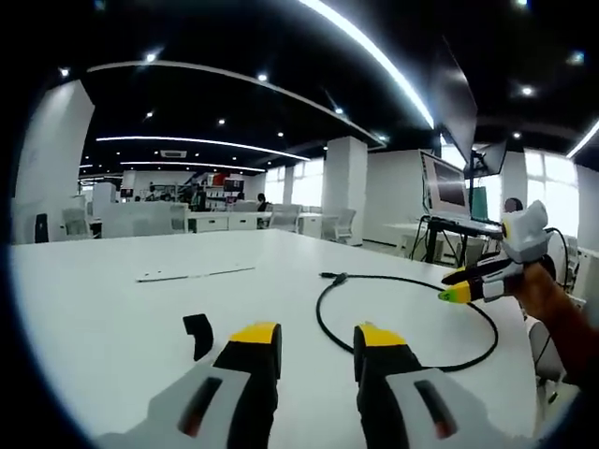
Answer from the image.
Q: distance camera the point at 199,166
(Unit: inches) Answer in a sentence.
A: The z-distance from the camera to the point at 199,166 is 231.9 inches.
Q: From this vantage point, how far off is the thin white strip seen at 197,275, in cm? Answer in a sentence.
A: From the viewpoint of this photo, the thin white strip seen at 197,275 is 38.0 centimeters away.
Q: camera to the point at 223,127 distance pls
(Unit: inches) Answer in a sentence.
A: In camera coordinates, the point at 223,127 has a depth of 161.9 inches.
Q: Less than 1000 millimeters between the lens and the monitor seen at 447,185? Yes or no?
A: Yes
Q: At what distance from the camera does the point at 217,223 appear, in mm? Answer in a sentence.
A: Relative to the camera, the point at 217,223 sits at a depth of 2243 millimeters.
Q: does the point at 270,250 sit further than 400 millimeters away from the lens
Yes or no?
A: Yes
